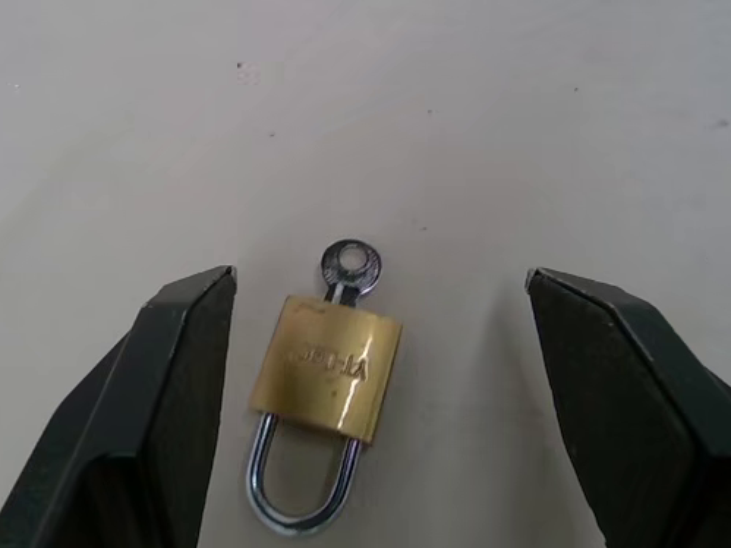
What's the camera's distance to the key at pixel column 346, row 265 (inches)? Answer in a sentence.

The camera is 4.6 in from the key at pixel column 346, row 265.

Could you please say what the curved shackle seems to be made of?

It seems to be made of shiny, silver-coloured metal.

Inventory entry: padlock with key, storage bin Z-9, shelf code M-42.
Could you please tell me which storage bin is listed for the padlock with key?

Bin Z-9

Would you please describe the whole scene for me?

A small gold-coloured padlock with a key in it lies on a pale surface marked with a few dark specks. Its silver shackle points toward the bottom of the photo, and two dark gripper fingers reach in from the left and right edges.

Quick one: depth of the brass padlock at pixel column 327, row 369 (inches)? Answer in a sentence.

Its depth is about 3.9 in.

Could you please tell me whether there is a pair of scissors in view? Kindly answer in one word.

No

